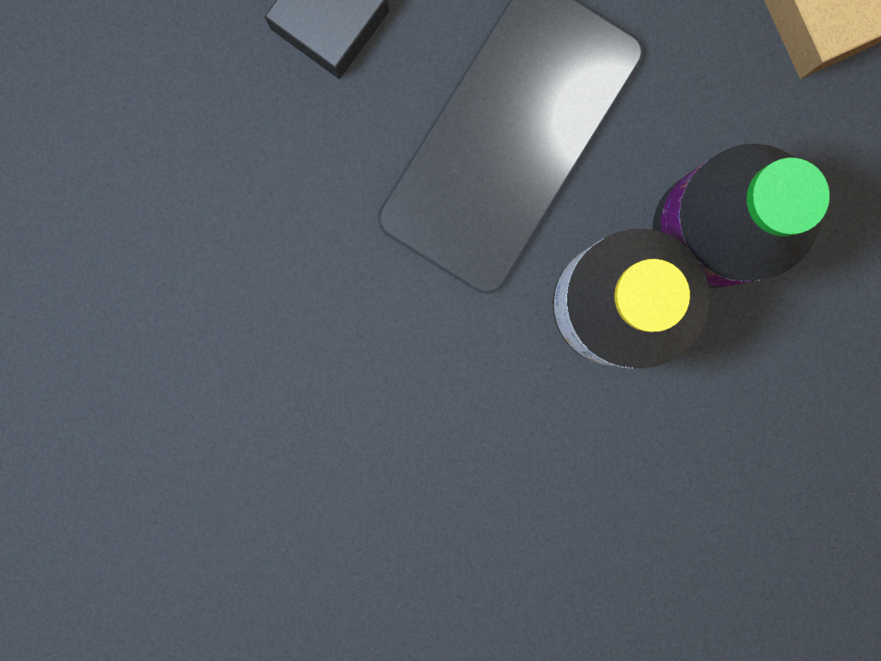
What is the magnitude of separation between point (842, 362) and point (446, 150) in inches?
9.01

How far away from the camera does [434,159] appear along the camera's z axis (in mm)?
1002

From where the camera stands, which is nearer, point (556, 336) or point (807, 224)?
point (807, 224)

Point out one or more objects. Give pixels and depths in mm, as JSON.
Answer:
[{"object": "phone", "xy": [510, 138], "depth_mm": 1002}]

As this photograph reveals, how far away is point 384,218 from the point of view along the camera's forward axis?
1001 millimetres

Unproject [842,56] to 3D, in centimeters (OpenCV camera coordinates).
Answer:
(19.8, -13.5, 97.6)

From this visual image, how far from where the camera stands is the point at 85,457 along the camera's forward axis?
39.72 inches

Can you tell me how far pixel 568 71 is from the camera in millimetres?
1002

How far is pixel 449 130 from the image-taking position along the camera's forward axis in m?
1.002

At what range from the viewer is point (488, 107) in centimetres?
100.2

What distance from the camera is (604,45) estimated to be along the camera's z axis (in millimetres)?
1002

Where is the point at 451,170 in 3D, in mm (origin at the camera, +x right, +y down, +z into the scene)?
(5, -81, 1002)

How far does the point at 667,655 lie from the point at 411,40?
33.9 centimetres

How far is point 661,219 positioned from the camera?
0.971 metres

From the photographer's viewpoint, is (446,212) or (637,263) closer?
(637,263)

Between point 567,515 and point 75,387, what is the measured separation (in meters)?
0.259

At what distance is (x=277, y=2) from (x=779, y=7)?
9.80 inches

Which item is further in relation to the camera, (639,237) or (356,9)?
(356,9)
